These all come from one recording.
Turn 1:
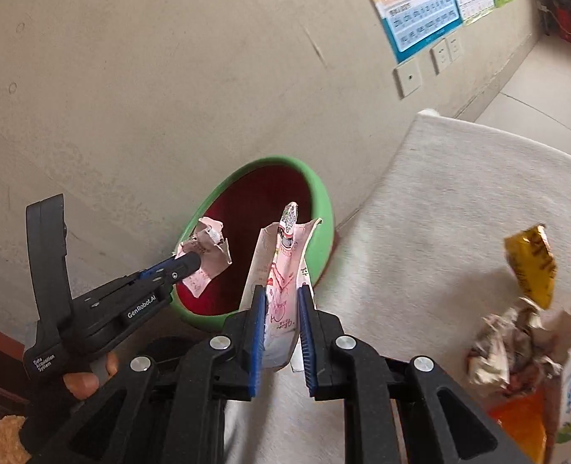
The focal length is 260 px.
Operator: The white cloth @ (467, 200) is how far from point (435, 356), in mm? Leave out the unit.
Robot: 154
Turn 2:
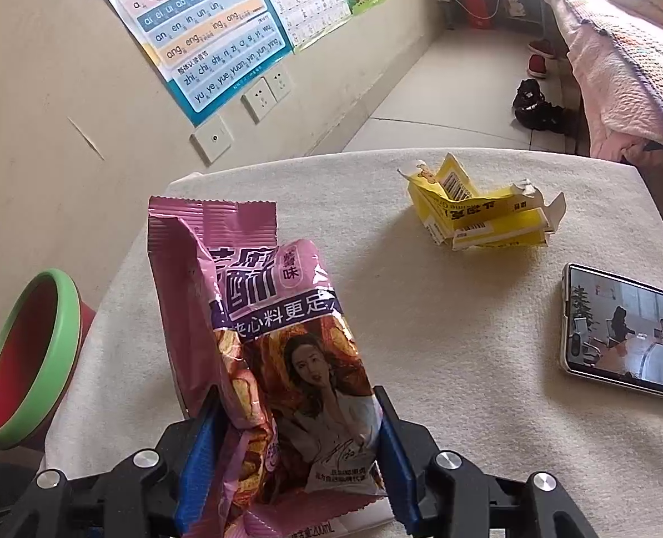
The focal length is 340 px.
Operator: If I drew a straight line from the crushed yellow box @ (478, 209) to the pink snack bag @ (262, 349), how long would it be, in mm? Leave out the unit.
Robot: 160
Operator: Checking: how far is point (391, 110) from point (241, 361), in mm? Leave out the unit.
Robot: 1313
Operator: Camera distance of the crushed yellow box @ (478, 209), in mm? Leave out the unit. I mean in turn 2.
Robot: 196
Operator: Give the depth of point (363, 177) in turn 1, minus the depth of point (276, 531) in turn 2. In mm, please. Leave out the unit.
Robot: 566
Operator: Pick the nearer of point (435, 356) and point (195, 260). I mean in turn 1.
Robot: point (435, 356)
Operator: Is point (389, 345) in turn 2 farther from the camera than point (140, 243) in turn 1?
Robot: No
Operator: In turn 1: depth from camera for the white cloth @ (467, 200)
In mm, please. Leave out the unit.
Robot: 212
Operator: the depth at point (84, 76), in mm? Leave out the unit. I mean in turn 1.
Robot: 252
